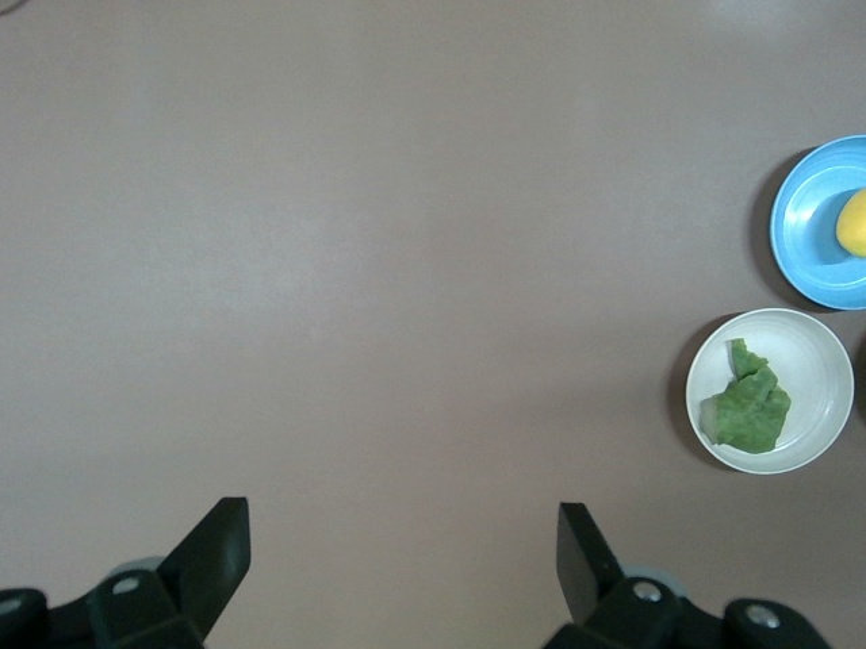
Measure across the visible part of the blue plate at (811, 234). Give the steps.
True size ~ 17.6 cm
Opposite edges: (817, 148), (817, 303)
Size in the image = 303 - 148 = 155 px
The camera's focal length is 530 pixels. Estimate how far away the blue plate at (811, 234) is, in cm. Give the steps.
Distance = focal length * true size / size in the image = 530 * 17.6 / 155 = 60.2 cm
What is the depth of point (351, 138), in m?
0.609
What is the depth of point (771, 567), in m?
0.654
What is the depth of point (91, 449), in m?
0.638
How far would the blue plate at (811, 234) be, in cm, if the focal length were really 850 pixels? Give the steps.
Distance = focal length * true size / size in the image = 850 * 17.6 / 155 = 96.5 cm
